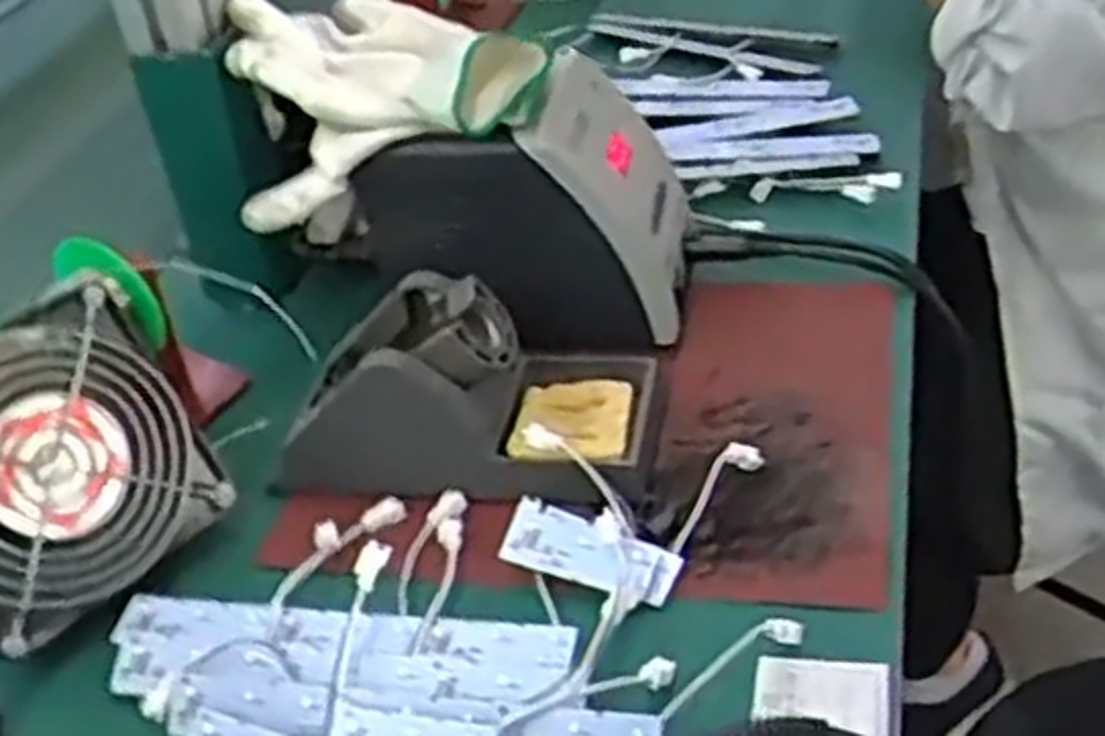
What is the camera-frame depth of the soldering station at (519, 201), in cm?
69.5
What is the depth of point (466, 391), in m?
0.583
